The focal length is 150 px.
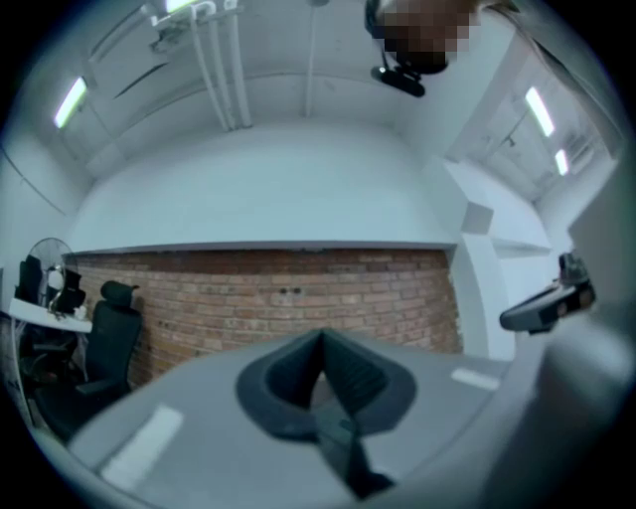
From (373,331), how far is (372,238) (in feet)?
1.586

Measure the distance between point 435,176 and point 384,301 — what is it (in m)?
1.035

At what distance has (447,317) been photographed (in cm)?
73.2

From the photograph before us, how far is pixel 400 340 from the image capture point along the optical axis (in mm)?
676

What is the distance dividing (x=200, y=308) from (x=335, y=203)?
0.954 metres

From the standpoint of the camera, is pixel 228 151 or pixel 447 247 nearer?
pixel 447 247

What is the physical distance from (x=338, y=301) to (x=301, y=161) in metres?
0.955

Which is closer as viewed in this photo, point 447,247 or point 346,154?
point 447,247

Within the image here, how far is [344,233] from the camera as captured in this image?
745 mm

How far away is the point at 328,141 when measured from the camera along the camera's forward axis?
1101 millimetres

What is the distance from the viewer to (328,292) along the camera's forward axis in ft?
2.483

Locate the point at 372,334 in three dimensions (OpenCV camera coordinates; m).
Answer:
(0.268, 0.405, 0.685)

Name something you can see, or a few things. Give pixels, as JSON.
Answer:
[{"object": "black office chair", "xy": [108, 334]}]

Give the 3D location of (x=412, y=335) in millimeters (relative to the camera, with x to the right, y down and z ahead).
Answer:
(516, 445, 687)

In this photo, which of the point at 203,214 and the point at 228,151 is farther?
the point at 228,151

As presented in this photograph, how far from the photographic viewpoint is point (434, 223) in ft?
2.774

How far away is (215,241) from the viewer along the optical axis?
67.4cm

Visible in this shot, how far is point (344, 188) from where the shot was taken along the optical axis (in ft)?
2.868
